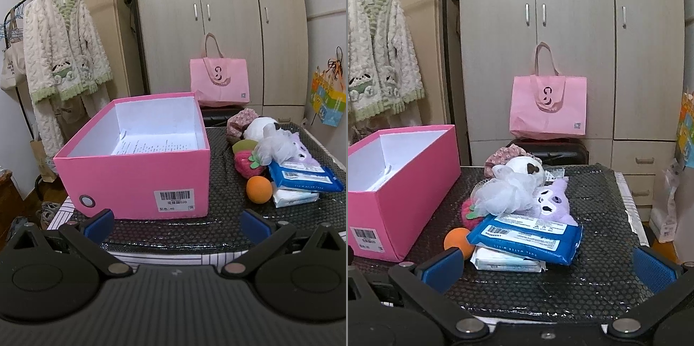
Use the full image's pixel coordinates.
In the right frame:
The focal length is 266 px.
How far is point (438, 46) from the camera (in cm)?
113.3
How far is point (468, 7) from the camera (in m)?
0.950
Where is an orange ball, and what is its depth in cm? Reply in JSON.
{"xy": [457, 238], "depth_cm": 30.7}
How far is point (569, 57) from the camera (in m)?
1.055
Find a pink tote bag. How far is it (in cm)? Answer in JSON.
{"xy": [548, 108], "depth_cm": 104.8}
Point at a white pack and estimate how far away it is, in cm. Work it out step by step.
Position in the image: (509, 263)
Edges: (471, 256), (539, 272)
Span in pixels = sqrt((539 - 471)**2 + (272 - 256)**2) = 70 px
Real span ~ 8.3 cm
Distance = focal length * real span / span in pixels = 266 * 8.3 / 70 = 31.5 cm
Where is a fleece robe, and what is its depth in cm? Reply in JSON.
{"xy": [367, 67], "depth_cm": 82.9}
